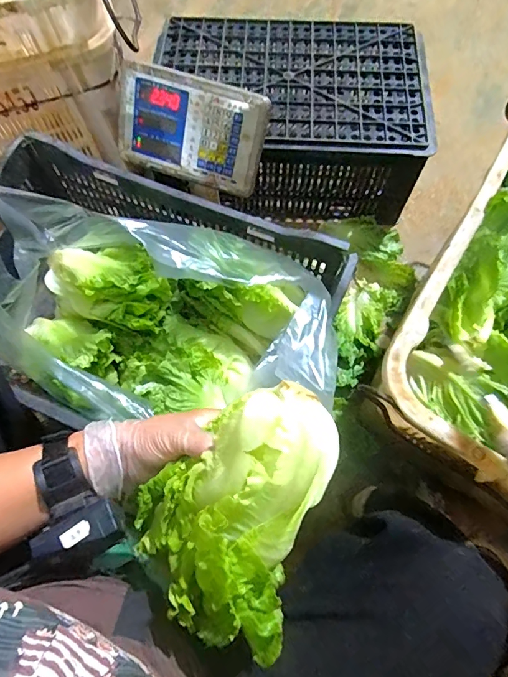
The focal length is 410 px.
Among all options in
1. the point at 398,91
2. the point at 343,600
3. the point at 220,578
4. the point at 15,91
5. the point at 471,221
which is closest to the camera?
the point at 220,578

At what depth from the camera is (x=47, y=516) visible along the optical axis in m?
0.347

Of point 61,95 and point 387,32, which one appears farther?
point 387,32

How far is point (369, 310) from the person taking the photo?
34.29 inches

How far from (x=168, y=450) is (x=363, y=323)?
628 mm

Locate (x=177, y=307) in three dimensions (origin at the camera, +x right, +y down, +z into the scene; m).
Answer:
(-0.139, -0.057, 0.754)

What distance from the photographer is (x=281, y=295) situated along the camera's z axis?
67.5 centimetres

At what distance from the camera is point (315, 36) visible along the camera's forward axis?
92.0 cm

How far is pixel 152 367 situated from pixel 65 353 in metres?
0.160

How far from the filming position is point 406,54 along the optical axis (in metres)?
0.891

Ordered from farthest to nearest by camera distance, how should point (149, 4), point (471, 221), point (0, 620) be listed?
point (149, 4)
point (471, 221)
point (0, 620)

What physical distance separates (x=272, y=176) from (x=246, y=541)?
781mm

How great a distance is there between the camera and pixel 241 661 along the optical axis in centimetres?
37.3

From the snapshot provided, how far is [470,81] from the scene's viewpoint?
1.195m

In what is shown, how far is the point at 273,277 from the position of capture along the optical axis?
58.1cm

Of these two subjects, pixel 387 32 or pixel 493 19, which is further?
pixel 493 19

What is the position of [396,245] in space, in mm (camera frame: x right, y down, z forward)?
(328, -214, 946)

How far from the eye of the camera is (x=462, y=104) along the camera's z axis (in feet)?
3.831

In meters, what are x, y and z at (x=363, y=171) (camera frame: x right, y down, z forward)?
(0.231, -0.352, 0.867)

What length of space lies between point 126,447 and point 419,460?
0.578m

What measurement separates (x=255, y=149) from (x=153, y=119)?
0.585 feet

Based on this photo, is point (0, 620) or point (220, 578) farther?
point (220, 578)

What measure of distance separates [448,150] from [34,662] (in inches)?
49.05
